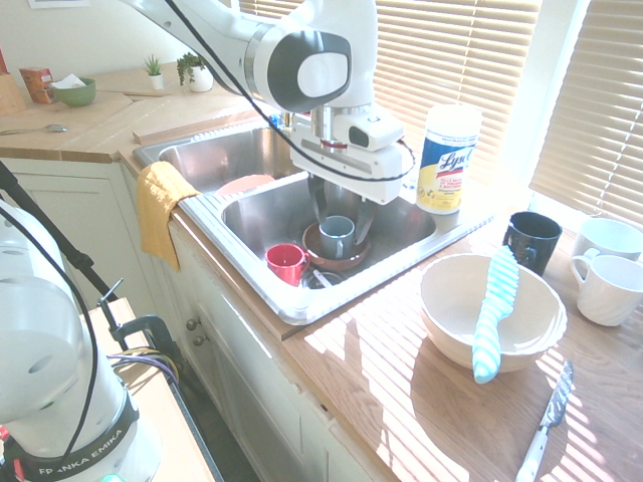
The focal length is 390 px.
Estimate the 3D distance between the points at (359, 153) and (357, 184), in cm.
4.7
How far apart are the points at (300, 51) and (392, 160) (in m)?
0.178
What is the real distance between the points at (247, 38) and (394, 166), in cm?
23.0
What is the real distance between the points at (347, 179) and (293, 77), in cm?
19.2
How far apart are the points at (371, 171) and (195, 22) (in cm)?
27.2
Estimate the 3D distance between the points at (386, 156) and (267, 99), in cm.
16.1
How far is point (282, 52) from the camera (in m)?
0.400
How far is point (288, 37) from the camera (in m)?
0.399
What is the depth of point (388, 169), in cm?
50.7
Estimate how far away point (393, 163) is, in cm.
51.1
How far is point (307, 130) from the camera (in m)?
0.584
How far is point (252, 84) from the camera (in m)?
0.445
